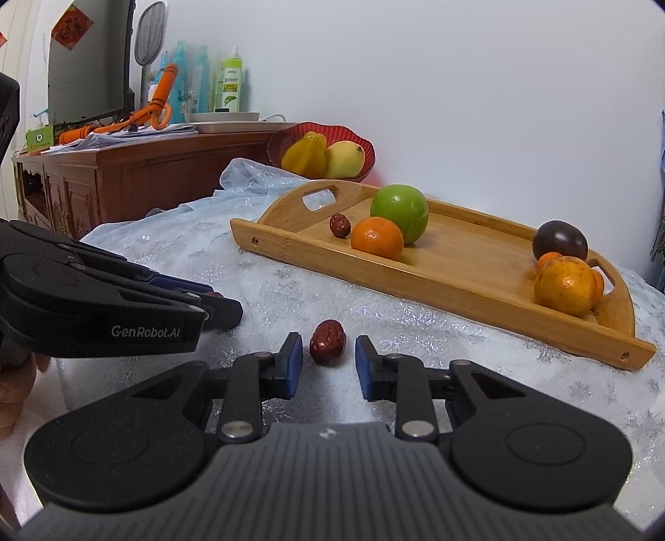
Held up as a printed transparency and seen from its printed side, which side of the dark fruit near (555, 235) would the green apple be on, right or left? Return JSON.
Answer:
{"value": "left"}
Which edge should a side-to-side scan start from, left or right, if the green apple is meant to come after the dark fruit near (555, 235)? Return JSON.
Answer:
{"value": "right"}
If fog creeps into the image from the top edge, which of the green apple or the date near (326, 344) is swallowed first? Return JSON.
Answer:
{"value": "the green apple"}
